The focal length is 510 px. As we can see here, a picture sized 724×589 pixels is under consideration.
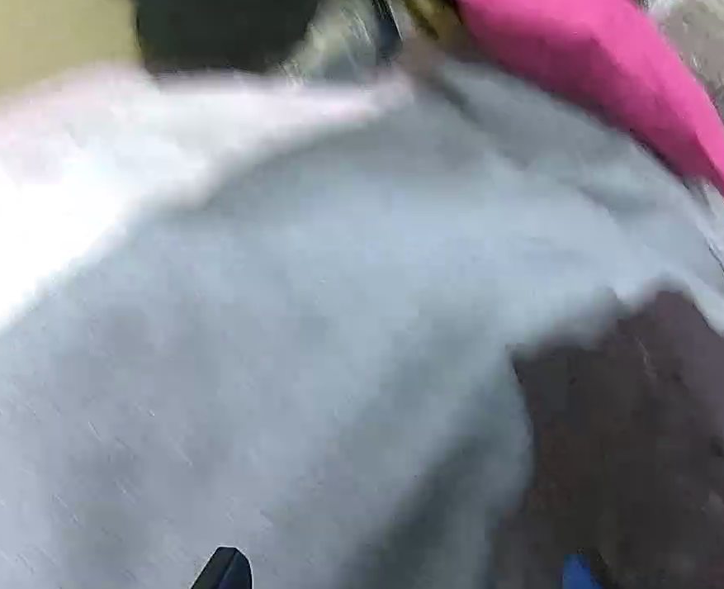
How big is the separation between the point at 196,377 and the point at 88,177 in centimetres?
17.1

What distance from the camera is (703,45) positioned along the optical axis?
735 mm

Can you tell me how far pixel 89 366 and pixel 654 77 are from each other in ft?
1.711

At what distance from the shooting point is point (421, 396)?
230mm

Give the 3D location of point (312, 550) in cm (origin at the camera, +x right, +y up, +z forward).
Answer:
(-1.9, -9.1, 16.5)

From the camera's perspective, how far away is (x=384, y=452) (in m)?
0.202

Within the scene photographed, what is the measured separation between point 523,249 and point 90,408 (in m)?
0.300

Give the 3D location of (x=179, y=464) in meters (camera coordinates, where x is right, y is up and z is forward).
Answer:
(-0.070, -0.061, 0.175)

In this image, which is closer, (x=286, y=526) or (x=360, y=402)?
(x=286, y=526)

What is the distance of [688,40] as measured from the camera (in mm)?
751

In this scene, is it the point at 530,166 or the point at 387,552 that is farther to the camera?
the point at 530,166

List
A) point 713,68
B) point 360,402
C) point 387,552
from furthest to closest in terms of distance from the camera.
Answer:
point 713,68
point 360,402
point 387,552

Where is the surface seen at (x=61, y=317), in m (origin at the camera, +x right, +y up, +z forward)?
(-0.139, -0.003, 0.206)

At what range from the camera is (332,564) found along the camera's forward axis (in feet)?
0.532

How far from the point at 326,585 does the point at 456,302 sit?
0.177 metres

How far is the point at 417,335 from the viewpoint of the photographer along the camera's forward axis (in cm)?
25.8

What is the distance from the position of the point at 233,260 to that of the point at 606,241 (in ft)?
1.131

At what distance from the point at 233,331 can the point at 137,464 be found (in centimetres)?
7.8

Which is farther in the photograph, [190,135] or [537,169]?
[537,169]

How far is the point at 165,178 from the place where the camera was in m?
0.303

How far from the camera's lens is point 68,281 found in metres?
0.223

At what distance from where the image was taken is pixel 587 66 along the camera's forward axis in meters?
0.425

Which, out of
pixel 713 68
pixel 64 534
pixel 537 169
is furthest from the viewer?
pixel 713 68
